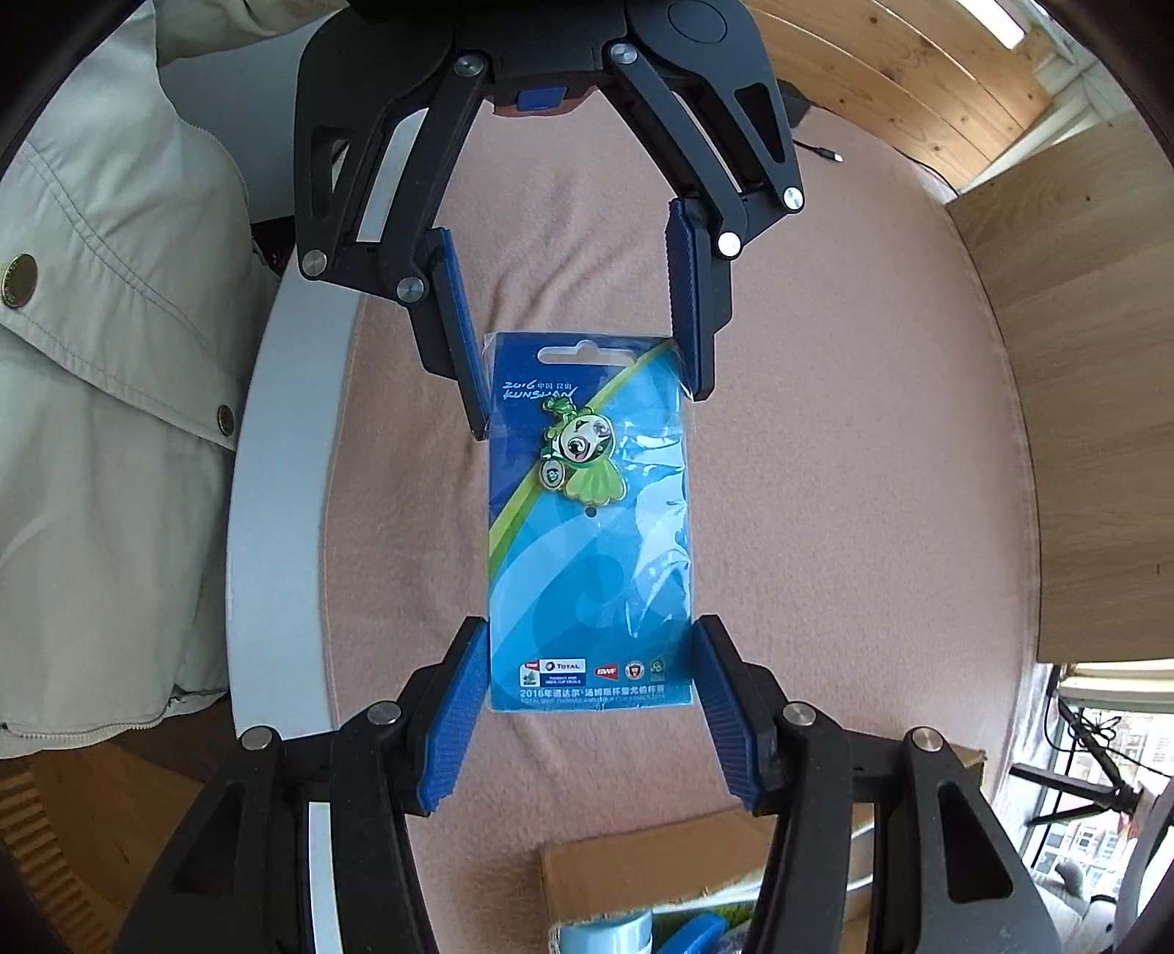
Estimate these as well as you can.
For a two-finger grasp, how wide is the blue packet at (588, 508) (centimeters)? about 4.8cm
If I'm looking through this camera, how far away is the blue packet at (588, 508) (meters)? about 0.108m
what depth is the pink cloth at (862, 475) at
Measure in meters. about 0.209m
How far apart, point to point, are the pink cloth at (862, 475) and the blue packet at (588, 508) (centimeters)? about 17.8cm
